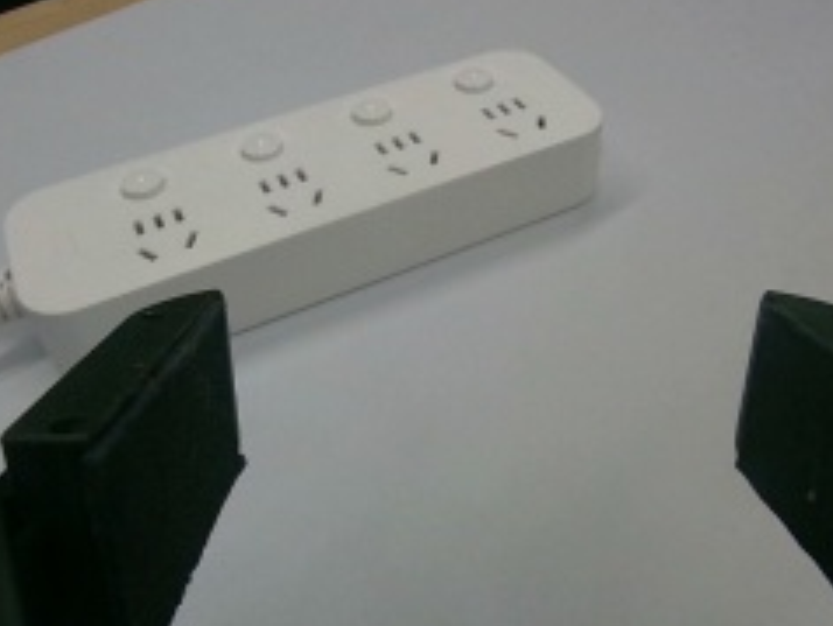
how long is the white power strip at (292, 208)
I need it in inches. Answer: ~7.7 inches
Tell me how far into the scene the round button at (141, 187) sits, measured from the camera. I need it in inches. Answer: ~9.8 inches
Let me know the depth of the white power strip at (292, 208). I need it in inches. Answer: ~9.5 inches
